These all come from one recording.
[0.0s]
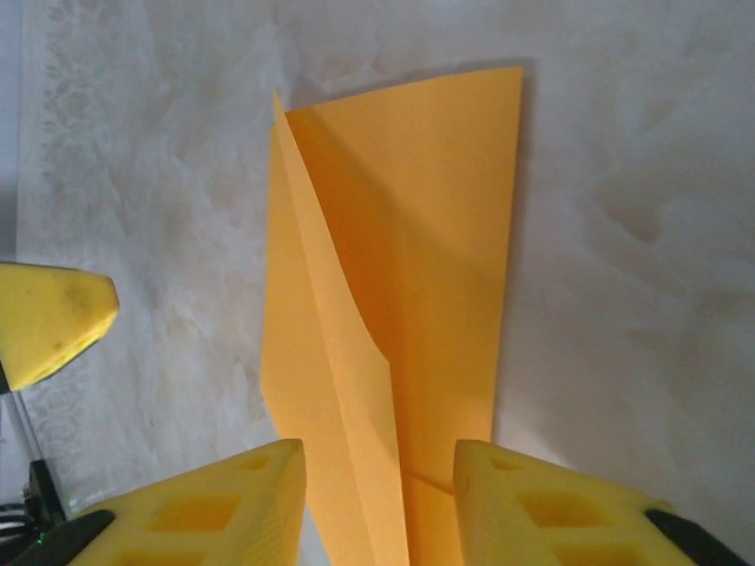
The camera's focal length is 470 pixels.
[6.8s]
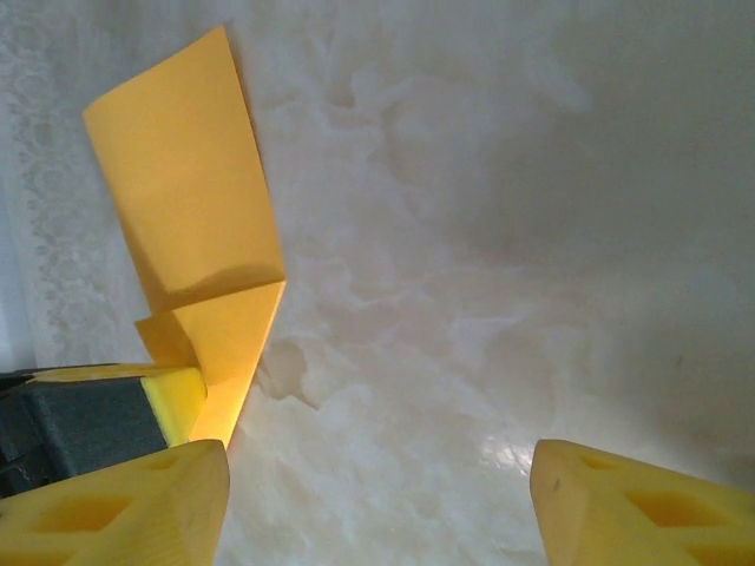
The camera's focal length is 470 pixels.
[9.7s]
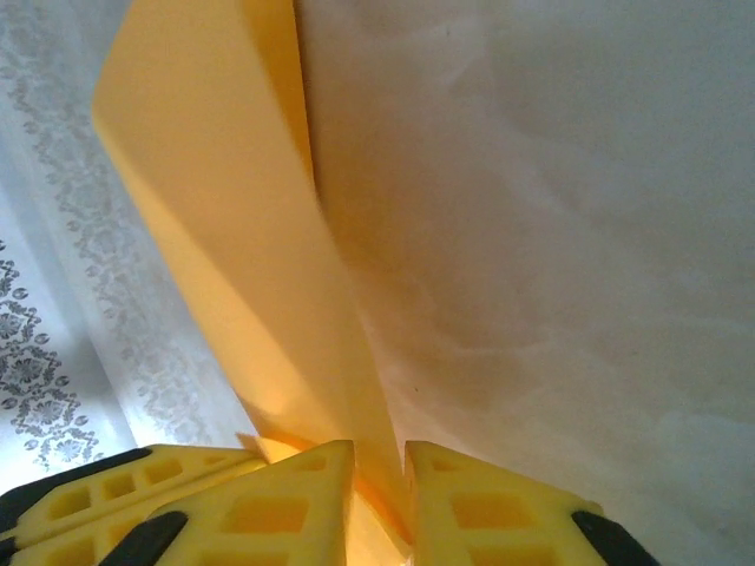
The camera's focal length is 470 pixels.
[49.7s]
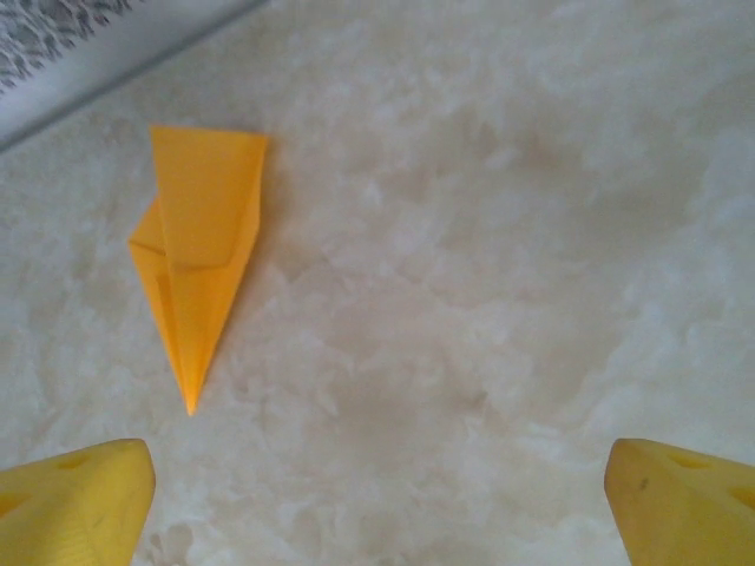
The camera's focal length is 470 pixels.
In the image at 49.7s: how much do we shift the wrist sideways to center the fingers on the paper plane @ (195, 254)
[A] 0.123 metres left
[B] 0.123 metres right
A
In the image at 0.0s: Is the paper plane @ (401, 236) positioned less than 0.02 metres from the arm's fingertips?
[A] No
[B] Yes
A
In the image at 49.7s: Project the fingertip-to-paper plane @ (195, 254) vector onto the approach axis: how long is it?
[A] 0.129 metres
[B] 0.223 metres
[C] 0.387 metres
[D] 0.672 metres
B
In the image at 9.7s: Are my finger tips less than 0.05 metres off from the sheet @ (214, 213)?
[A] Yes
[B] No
B
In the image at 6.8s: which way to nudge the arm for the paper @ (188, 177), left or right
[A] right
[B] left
B
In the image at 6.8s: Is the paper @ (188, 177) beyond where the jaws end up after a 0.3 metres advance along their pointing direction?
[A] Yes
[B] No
B
